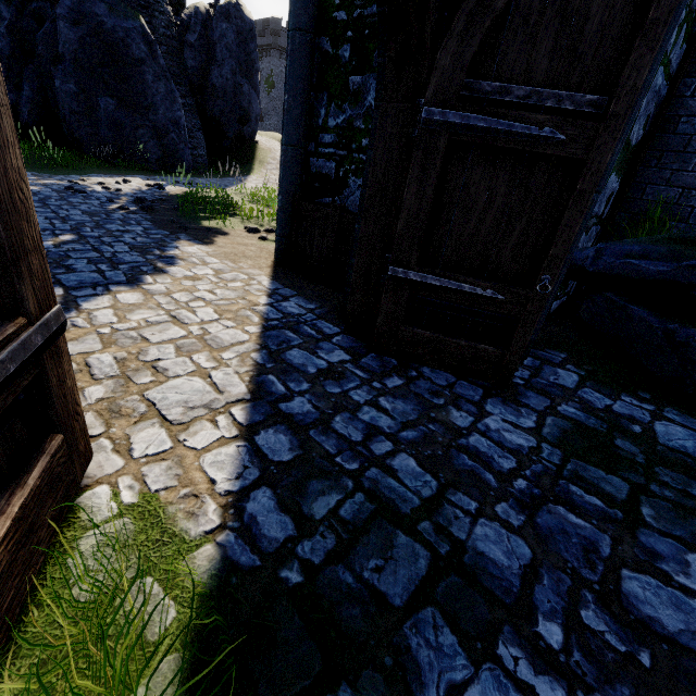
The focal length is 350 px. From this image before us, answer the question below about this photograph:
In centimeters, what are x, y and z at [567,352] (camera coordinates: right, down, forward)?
(250, 6, 397)

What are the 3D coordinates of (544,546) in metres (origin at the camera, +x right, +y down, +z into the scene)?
(1.07, 1.08, 1.89)

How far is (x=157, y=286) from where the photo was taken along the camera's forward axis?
4.25m

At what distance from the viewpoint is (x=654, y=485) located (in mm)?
2336

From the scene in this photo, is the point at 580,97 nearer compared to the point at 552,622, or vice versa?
the point at 552,622

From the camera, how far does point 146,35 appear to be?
15.2m

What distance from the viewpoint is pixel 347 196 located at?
494cm

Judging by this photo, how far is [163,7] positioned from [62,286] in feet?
77.8

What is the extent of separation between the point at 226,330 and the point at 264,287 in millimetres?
1446

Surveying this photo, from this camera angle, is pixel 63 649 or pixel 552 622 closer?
pixel 63 649

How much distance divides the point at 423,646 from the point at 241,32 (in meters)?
27.3

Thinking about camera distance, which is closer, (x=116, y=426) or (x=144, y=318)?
(x=116, y=426)

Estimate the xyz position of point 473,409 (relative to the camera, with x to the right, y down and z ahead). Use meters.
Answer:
(1.07, 0.52, 2.96)

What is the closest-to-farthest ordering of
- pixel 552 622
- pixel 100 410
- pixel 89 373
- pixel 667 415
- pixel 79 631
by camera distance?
1. pixel 79 631
2. pixel 552 622
3. pixel 100 410
4. pixel 89 373
5. pixel 667 415

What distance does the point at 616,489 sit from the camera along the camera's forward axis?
2293mm

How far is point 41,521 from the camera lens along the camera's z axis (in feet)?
4.58

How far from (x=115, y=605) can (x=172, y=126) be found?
21492 mm

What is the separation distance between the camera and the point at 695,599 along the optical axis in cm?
169

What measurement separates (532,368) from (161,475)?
348 cm

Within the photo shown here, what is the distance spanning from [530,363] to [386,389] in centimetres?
179

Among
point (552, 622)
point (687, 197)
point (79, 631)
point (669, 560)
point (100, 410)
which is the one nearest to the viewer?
point (79, 631)

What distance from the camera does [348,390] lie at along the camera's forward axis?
2912mm

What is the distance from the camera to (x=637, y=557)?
188cm
